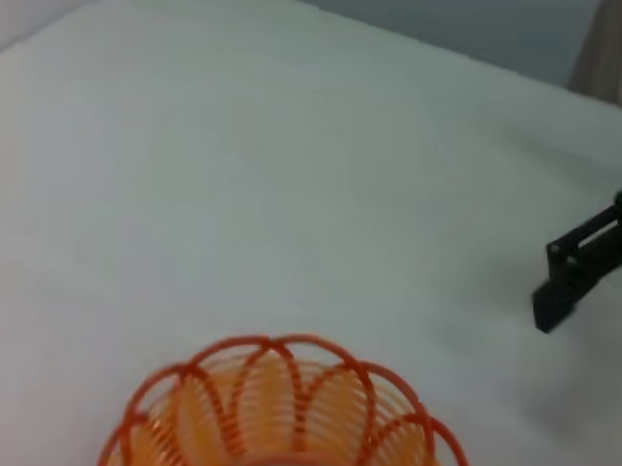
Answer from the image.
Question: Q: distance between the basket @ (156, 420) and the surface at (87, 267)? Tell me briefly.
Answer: Looks like 15.5 cm.

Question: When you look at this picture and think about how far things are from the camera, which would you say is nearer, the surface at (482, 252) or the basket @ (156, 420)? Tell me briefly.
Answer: the basket @ (156, 420)

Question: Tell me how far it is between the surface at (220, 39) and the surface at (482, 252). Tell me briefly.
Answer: I'd say 29.0 cm.

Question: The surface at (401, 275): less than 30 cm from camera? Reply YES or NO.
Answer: NO

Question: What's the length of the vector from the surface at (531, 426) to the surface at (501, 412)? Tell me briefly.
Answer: Straight line: 1.5 cm.

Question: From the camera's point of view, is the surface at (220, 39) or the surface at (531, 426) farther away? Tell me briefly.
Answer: The surface at (220, 39) lies farther out.

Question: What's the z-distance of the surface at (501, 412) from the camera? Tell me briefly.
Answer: Its depth is about 45.9 cm.

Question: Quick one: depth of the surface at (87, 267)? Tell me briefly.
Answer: The depth is 47.9 cm.

